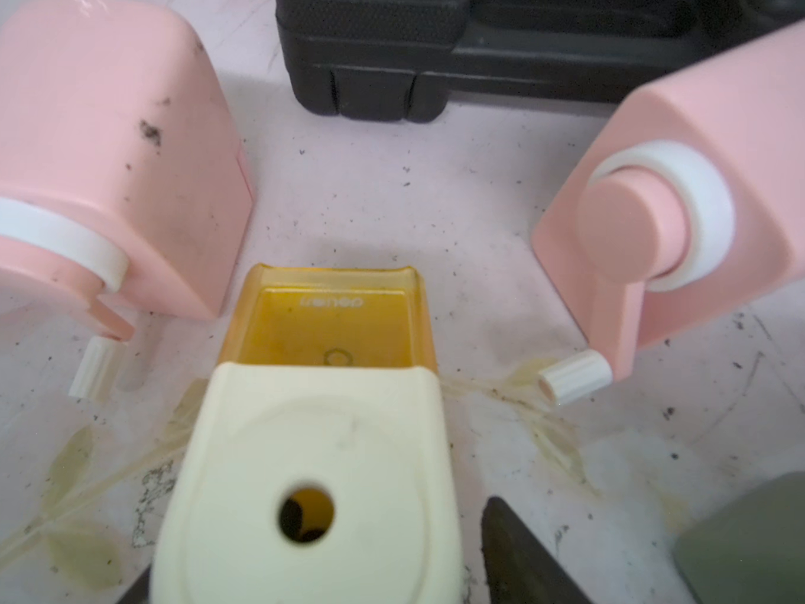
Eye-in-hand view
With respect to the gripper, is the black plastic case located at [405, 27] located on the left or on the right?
right

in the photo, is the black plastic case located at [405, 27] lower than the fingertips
no

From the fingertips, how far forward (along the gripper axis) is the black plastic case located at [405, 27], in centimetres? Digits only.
10.6

